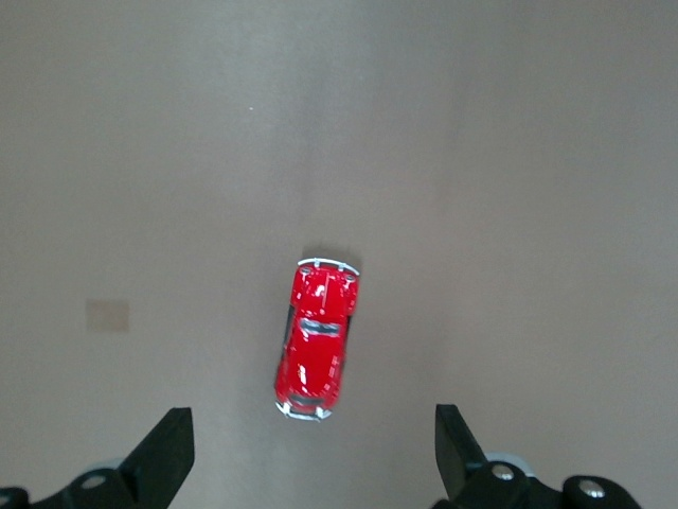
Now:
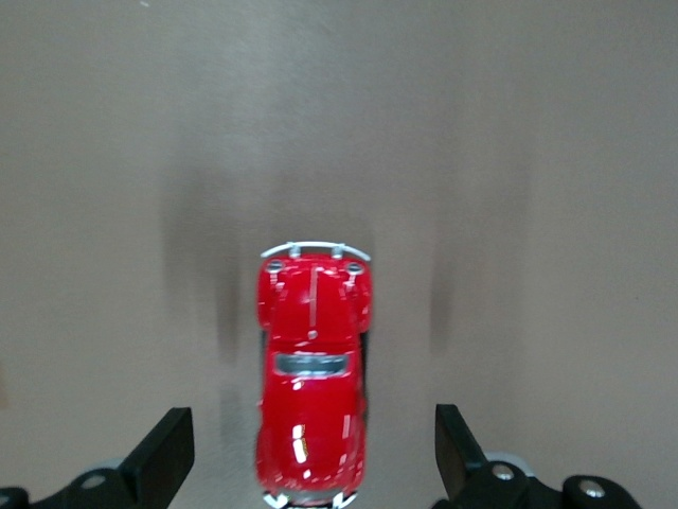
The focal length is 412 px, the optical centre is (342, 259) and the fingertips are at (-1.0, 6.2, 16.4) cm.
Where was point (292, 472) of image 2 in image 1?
[297, 390]
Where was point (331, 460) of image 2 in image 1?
[319, 386]
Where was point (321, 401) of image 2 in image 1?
[320, 350]
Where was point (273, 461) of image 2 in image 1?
[286, 382]
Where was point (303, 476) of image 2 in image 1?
[302, 393]
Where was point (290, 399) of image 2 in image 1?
[305, 345]
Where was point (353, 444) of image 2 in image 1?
[333, 379]
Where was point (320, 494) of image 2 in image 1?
[313, 403]
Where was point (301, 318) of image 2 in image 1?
[317, 302]
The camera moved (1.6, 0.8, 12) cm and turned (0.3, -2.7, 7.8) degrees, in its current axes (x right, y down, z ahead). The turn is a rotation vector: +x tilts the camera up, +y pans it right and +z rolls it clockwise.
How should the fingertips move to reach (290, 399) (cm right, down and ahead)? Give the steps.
Same point in image 1: (305, 345)
Lens distortion: small
Corrected for the turn = (305, 345) rotated by (-0.3, 2.7, -7.8) degrees = (337, 350)
Disparity in y = 350 - 399 = -49 px
Pixels from centre = 350 - 259 = 91 px
Depth = (focal length * move down - pixels from centre * move ahead) / disparity = (412 * 0.8 - 91 * 12) / (-49) = (329.6 - 1092) / (-49) = -762.4 / (-49) = 15.6 cm
Right of the camera = (x - centre x) * depth / focal length = (290 - 342) * 15.6 / 412 = -2.0 cm
Down from the camera = (y - centre y) * depth / focal length = (399 - 259) * 15.6 / 412 = 5.3 cm
Offset = (right, down, depth) - fingertips = (-2.0, 5.3, 15.6) - (-1.0, 6.2, 16.4) = (-1.0, -0.9, -0.8) cm
Between the fingers? maybe
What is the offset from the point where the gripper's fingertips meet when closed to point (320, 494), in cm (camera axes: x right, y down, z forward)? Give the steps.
Same point in image 1: (313, 403)
Lens distortion: small
Corrected for the turn = (313, 403) rotated by (-0.3, 2.7, -7.8) degrees = (352, 407)
Disparity in y = 407 - 494 = -87 px
Pixels from centre = 407 - 259 = 148 px
Depth = (focal length * move down - pixels from centre * move ahead) / disparity = (412 * 0.8 - 148 * 12) / (-87) = (329.6 - 1776) / (-87) = -1446.4 / (-87) = 16.6 cm
Right of the camera = (x - centre x) * depth / focal length = (320 - 342) * 16.6 / 412 = -0.9 cm
Down from the camera = (y - centre y) * depth / focal length = (494 - 259) * 16.6 / 412 = 9.5 cm
Offset = (right, down, depth) - fingertips = (-0.9, 9.5, 16.6) - (-1.0, 6.2, 16.4) = (0.1, 3.3, 0.2) cm
Between the fingers? no
